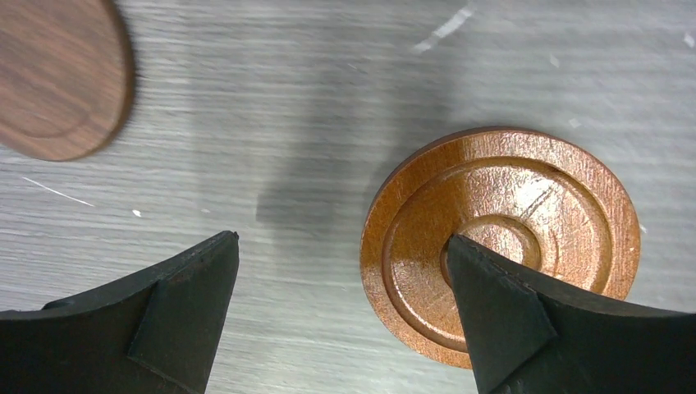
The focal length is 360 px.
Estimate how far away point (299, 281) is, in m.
0.172
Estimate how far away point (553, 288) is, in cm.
8.7
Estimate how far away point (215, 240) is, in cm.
13.5
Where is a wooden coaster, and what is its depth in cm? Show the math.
Pixel: (503, 186)
Endpoints: (366, 293), (617, 180)
Size in pixels = √((617 − 366)² + (293 − 180)²) = 275 px
Physical size ≈ 10.7 cm
Depth = focal length × physical size ÷ size in pixels = 360 × 10.7 ÷ 275 = 14.0 cm
